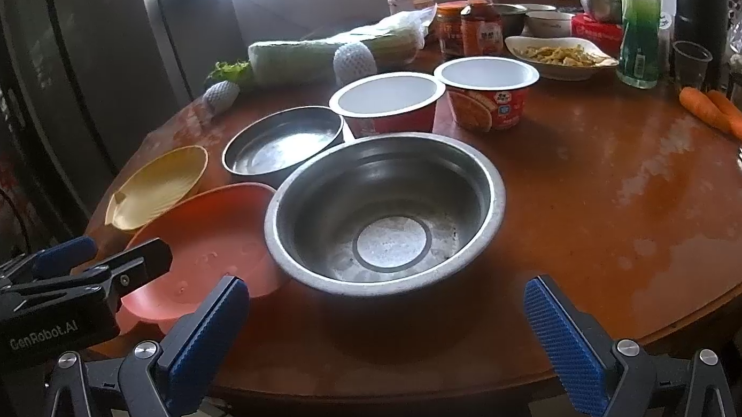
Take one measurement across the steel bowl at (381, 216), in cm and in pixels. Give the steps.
Real span ≈ 14.0 cm
Edge pixels: (264, 229), (504, 201)
Apparent span = √((504 − 264)² + (229 − 201)²) = 242 px
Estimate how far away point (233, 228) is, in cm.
24.9
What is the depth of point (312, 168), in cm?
23.6
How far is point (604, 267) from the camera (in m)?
0.172
